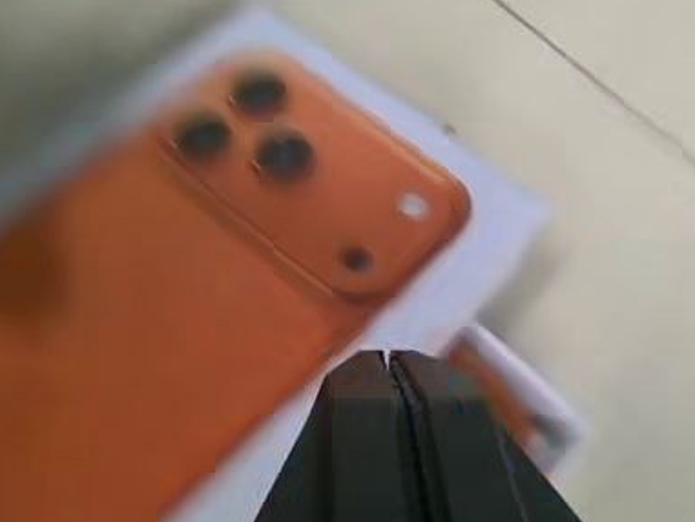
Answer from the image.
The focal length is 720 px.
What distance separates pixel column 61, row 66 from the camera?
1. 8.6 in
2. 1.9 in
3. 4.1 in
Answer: 1
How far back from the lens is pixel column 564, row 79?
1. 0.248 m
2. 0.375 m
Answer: 1
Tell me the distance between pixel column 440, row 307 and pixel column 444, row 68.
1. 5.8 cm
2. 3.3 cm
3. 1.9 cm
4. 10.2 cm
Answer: 4
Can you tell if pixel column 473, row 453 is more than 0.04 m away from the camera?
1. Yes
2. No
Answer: 1
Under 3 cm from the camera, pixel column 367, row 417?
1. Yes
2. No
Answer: 2
